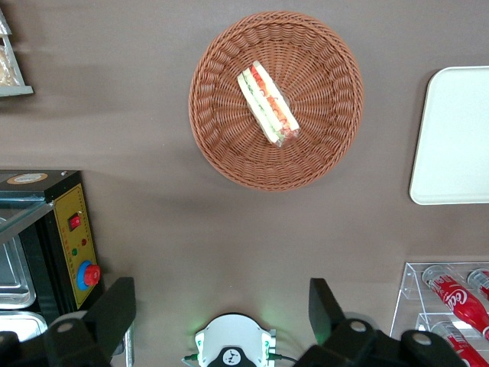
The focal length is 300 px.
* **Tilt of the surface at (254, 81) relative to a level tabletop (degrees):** 46
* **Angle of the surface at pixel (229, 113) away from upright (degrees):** 87
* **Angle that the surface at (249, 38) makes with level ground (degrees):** 60
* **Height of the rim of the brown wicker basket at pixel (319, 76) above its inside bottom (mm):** 44
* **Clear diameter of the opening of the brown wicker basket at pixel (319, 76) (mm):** 272
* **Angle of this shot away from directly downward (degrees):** 20
